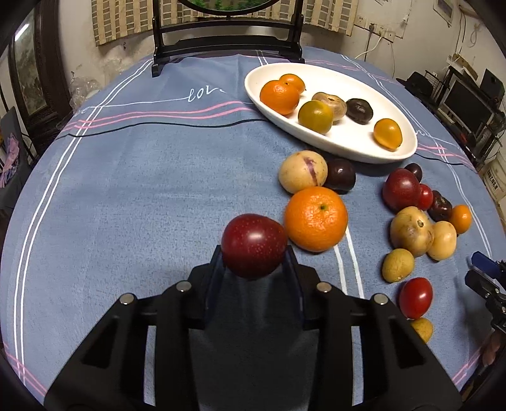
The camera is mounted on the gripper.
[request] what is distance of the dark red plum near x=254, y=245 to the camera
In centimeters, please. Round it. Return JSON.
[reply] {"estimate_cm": 10}
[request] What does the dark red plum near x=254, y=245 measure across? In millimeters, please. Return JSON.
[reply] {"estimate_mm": 35}
